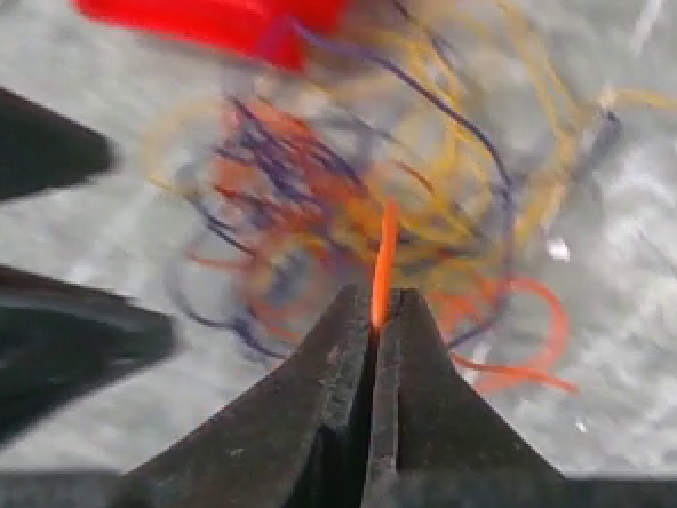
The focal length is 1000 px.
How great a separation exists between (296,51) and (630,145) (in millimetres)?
130

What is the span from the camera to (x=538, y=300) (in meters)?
0.349

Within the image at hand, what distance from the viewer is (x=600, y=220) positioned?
342mm

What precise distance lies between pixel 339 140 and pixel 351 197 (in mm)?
29

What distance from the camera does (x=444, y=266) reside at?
1.206 feet

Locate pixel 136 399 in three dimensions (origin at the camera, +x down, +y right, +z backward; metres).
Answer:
(0.060, -0.083, -0.426)

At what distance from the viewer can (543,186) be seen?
35.4cm

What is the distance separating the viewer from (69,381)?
244 mm

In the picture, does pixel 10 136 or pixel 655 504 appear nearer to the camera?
pixel 655 504

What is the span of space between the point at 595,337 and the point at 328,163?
12.7 centimetres

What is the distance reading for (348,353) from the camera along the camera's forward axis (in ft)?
0.369

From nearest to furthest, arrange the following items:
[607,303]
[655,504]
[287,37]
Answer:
1. [655,504]
2. [607,303]
3. [287,37]

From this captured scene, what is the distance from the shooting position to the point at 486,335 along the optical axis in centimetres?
35.6

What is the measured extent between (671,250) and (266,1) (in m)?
0.169

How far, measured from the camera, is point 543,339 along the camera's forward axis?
1.135 feet

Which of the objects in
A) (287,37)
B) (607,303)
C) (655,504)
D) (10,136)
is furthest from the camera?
(287,37)

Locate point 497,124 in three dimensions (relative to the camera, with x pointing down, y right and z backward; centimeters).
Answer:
(-4.8, 6.0, -36.6)

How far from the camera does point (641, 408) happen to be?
0.327m

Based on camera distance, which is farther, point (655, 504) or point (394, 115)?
point (394, 115)

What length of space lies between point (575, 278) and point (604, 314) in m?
0.016

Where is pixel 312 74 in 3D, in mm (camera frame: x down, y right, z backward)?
(-74, -10, -408)

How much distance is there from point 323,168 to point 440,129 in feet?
0.165
